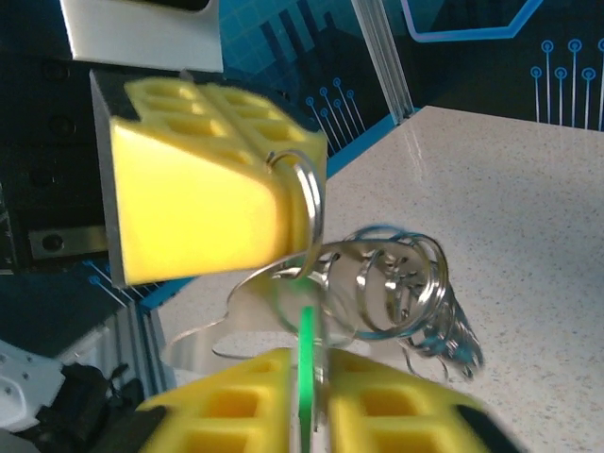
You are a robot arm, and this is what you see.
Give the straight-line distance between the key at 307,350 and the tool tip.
2.2 cm.
